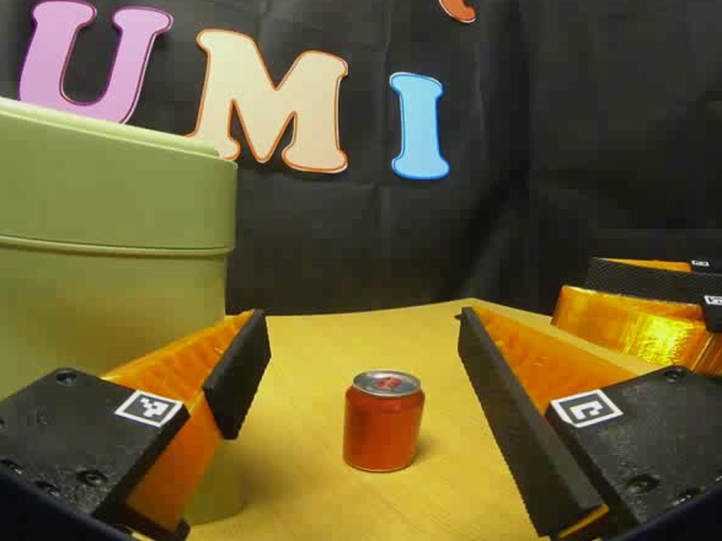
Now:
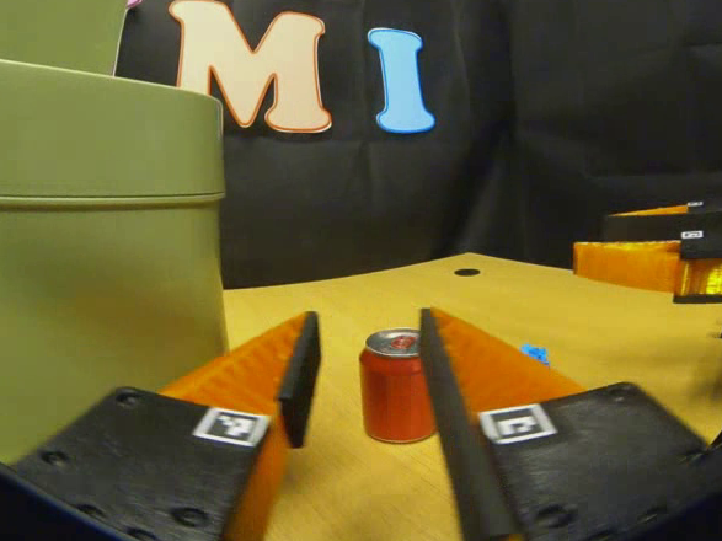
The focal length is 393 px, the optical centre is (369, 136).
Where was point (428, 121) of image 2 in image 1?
[443, 168]
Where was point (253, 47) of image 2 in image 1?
[276, 84]
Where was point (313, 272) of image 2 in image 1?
[315, 307]
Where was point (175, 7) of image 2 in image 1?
[202, 37]
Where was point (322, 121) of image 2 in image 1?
[338, 162]
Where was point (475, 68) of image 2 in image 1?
[493, 115]
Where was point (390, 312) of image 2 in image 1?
[383, 352]
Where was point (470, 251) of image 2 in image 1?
[472, 297]
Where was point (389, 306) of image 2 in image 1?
[382, 345]
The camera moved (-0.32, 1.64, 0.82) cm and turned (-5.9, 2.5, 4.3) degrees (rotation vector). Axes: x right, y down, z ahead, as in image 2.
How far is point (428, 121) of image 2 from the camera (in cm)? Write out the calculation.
Same point in image 1: (443, 168)
Lens distortion: small
Without the rotation = (443, 168) rotated by (5.9, -2.5, -4.3) degrees = (426, 122)
Disparity in x = 426 - 428 = -2 px, too small to triangulate
Depth: about 96.6 cm
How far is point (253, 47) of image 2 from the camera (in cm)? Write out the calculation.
Same point in image 1: (276, 84)
Lens distortion: too large to triangulate
Depth: about 74.2 cm
